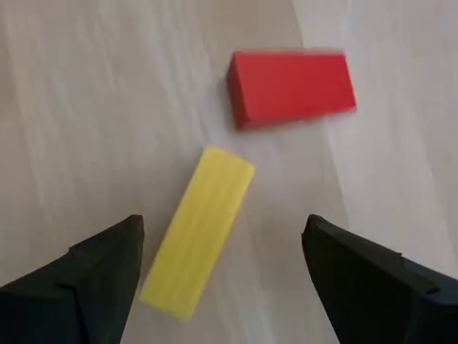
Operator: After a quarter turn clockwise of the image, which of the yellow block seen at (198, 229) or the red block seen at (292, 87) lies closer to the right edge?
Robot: the red block
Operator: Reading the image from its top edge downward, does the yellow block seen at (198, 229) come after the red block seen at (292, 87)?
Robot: yes
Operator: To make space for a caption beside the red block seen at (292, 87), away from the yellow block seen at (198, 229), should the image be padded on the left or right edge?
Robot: right
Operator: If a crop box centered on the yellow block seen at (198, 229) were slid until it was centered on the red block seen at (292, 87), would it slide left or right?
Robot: right
